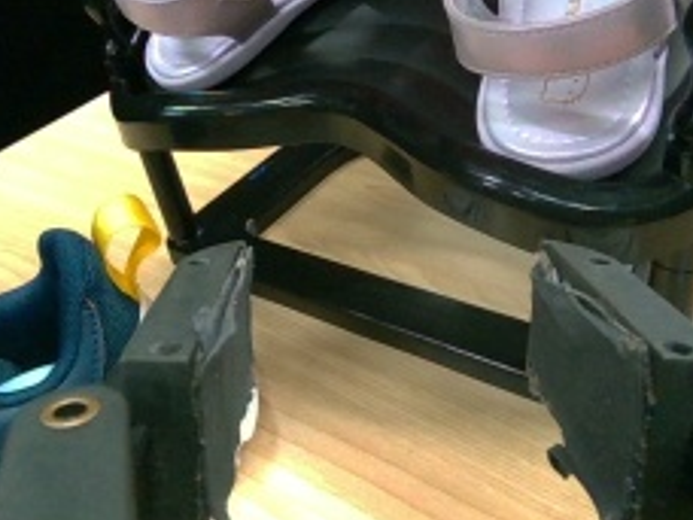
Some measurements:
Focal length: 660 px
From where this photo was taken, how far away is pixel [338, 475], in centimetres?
Approx. 24.9 centimetres
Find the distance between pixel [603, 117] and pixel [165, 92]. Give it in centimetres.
Approx. 18.4 centimetres
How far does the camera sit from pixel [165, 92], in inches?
Approx. 11.3 inches
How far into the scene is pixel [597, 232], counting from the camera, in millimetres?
Approx. 183 millimetres
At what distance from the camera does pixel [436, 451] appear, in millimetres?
Approx. 251 millimetres
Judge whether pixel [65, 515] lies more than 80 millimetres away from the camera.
No
